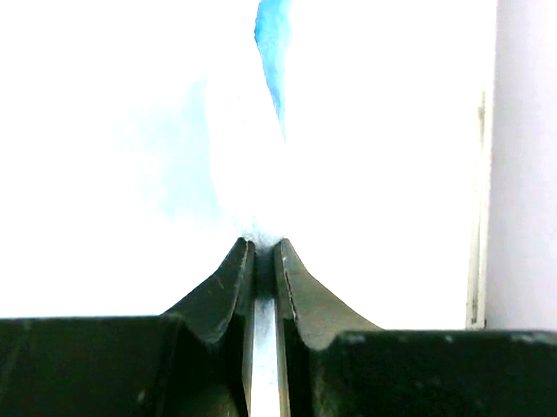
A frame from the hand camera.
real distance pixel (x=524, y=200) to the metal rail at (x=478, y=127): 9.5 centimetres
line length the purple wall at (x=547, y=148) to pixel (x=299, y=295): 39.6 centimetres
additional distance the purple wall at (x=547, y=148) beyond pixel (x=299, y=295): 30.0 centimetres
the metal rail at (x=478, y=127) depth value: 40.0 centimetres
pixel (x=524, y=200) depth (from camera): 42.7 centimetres
